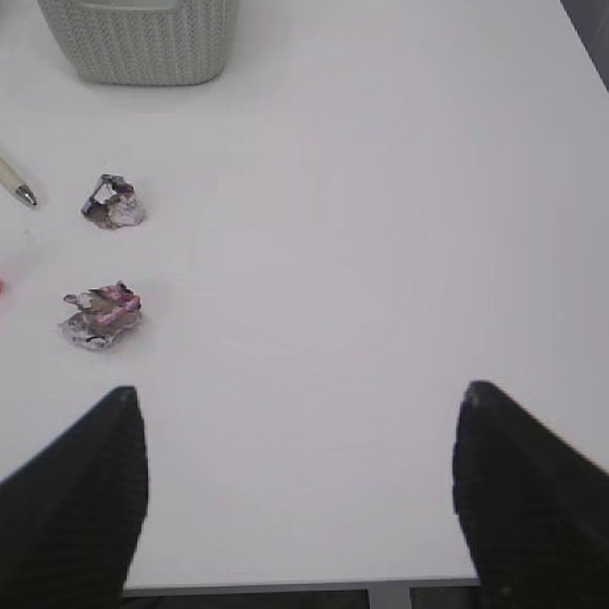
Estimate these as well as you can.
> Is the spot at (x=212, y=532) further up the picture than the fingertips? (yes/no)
No.
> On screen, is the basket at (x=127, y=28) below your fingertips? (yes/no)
No.
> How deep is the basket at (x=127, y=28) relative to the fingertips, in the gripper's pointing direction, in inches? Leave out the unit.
15.9
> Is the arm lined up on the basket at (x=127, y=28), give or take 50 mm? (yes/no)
No.
